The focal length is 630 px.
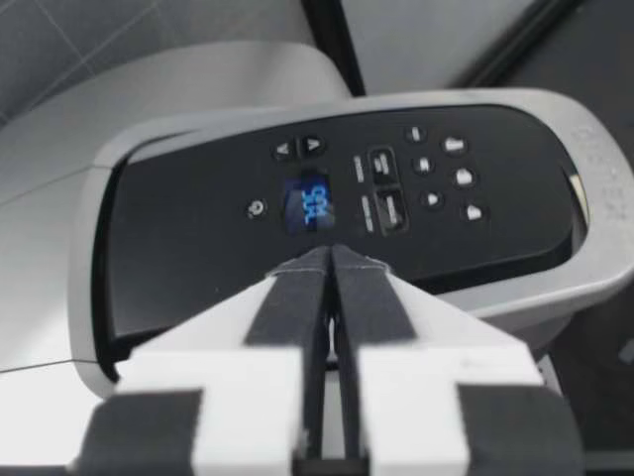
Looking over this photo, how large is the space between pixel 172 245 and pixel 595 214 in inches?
6.13

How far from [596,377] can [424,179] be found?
1.062 feet

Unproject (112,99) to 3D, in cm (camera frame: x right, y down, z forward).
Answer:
(-10.7, -6.5, 30.2)

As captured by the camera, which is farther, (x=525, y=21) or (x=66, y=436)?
(x=525, y=21)

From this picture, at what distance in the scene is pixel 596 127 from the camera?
249 mm

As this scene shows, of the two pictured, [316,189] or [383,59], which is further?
[383,59]

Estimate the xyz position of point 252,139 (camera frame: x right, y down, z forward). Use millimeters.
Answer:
(-34, -39, 257)

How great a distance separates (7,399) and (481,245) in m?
0.177

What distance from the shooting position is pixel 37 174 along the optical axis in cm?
28.7

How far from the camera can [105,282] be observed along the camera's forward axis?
0.237 metres

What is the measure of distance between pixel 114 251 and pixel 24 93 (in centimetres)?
14.5

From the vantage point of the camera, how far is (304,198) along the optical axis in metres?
0.236

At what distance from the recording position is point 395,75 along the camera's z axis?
1.756 feet

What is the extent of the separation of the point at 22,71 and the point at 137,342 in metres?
0.184

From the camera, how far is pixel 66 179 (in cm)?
27.7

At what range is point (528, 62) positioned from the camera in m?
0.618

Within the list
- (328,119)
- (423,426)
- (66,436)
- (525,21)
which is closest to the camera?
(423,426)

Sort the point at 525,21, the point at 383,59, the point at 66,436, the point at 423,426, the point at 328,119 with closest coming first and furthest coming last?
1. the point at 423,426
2. the point at 66,436
3. the point at 328,119
4. the point at 383,59
5. the point at 525,21

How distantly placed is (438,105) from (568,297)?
9.3 centimetres

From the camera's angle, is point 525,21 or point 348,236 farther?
point 525,21

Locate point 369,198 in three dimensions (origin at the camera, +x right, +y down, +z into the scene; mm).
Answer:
(12, -13, 233)

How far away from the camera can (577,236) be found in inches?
8.84

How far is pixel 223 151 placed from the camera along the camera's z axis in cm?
25.7
